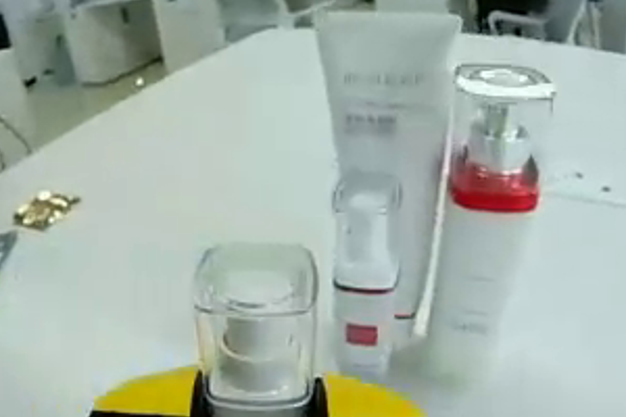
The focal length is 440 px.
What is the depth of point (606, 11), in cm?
186.4
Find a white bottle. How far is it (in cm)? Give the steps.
Pixel: (364, 197)
Edges: (334, 276), (397, 276)
Span in pixels = 397 - 334 = 63 px
Physical span ≈ 2.6 cm
Distance = focal length * physical span / span in pixels = 440 * 2.6 / 63 = 18.2 cm
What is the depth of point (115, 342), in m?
0.27
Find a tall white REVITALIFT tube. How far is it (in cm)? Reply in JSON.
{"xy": [387, 57], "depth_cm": 16.0}
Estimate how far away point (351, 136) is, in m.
0.18
